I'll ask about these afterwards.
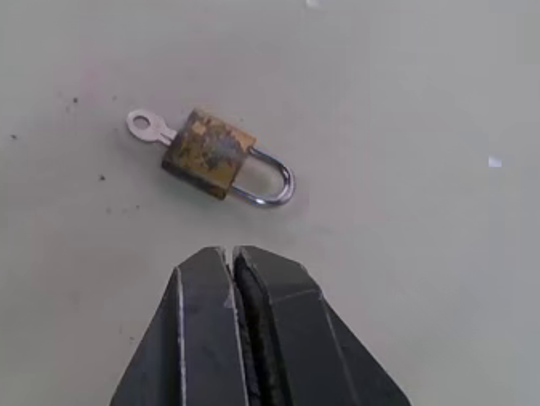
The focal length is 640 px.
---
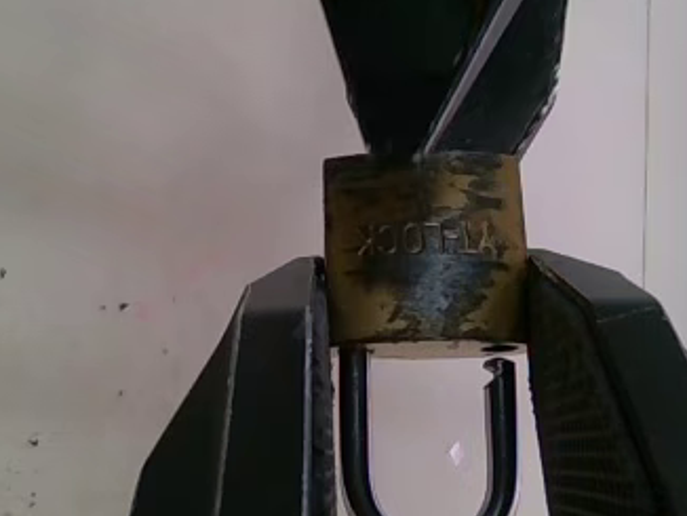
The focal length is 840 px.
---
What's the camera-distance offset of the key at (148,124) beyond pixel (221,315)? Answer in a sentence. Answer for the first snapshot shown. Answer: Compared with pixel (221,315), the key at (148,124) is farther from the lens by 13.7cm.
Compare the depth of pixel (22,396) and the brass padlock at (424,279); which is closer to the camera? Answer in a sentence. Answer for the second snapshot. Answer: Between pixel (22,396) and the brass padlock at (424,279), the one closer to the camera is the brass padlock at (424,279).
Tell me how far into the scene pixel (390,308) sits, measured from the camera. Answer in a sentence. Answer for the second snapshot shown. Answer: In camera coordinates, pixel (390,308) has a depth of 9.3cm.
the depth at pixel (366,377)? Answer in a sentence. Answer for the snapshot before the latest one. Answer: From where the picture was taken, pixel (366,377) is about 6.7cm away.
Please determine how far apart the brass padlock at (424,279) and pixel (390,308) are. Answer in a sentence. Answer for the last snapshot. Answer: The estimated distance from pixel (390,308) to the brass padlock at (424,279) is 0.5cm.
